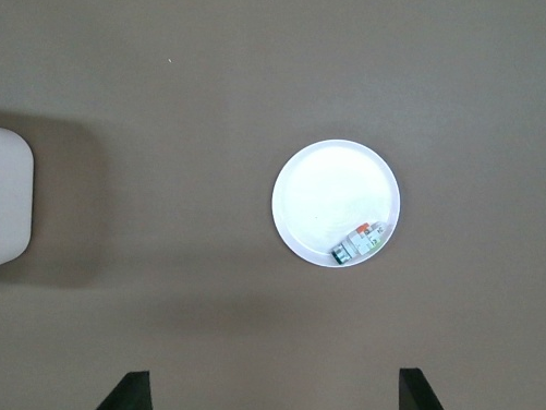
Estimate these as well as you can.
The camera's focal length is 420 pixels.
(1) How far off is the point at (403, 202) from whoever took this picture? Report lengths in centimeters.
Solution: About 61.0 cm.
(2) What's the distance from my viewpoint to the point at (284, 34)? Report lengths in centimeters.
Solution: About 61.1 cm.
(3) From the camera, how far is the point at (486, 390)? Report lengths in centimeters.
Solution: About 61.5 cm.
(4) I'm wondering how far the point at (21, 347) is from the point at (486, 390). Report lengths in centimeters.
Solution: About 73.3 cm.
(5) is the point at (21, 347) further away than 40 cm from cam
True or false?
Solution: True.
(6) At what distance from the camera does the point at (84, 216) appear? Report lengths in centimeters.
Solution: About 65.7 cm.
